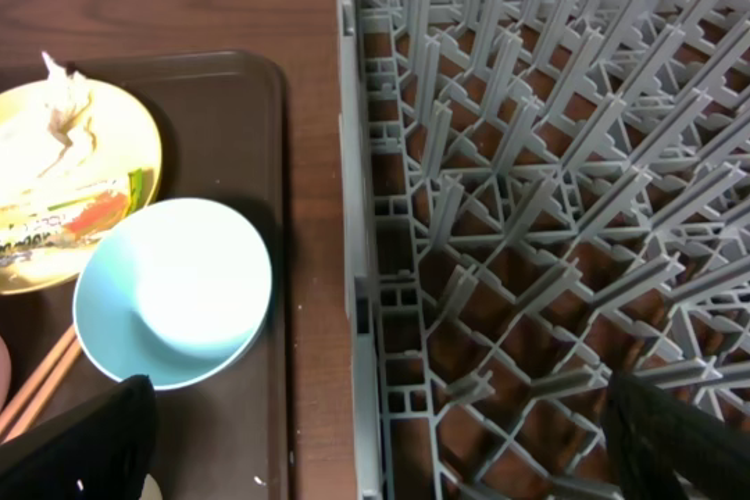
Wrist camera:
Q: What's the blue bowl's width? No need to be exact.
A: About 12 cm.
Q: What's the range from the camera to the blue bowl? No need to be exact.
A: About 31 cm.
Q: What's the range from the camera to the brown tray? No need to be exact.
A: About 38 cm.
